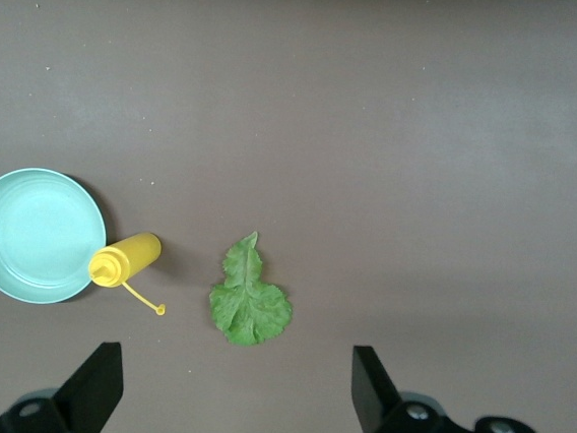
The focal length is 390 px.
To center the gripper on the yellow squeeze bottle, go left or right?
Left
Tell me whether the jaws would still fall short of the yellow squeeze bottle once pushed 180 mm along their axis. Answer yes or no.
Yes
